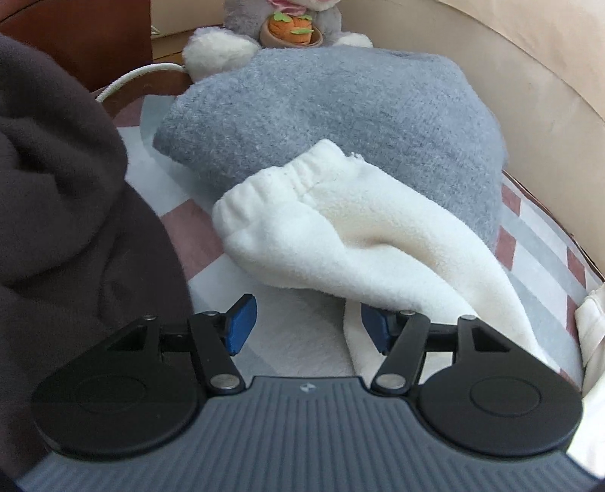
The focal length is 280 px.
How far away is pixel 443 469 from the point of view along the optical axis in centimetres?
3.5

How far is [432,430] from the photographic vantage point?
0.047 metres

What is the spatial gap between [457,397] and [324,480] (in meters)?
0.038

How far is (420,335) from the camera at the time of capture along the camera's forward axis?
0.279 feet

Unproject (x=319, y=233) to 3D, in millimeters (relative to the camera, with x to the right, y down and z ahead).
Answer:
(5, -6, 124)

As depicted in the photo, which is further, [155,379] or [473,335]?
[473,335]

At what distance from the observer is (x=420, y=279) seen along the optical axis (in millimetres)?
119

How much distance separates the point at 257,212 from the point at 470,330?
105 mm

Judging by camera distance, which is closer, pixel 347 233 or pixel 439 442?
pixel 439 442

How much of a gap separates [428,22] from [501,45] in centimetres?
13.6

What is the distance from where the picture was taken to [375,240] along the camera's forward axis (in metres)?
0.136

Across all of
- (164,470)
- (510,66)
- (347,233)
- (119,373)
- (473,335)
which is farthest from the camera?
(510,66)

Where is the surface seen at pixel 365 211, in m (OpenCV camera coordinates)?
(0.028, -0.018, 0.134)

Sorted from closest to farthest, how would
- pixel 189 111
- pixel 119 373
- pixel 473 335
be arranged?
1. pixel 119 373
2. pixel 473 335
3. pixel 189 111

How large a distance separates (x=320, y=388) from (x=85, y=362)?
0.070 m

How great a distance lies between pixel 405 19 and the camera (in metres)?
0.356

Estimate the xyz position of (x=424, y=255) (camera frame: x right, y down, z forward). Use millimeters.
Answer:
(59, 3, 132)

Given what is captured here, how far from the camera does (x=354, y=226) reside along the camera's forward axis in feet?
0.443

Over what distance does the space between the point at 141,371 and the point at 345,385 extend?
55 mm

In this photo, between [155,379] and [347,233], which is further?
[347,233]

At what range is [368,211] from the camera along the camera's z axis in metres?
0.133

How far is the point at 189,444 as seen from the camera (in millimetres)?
43
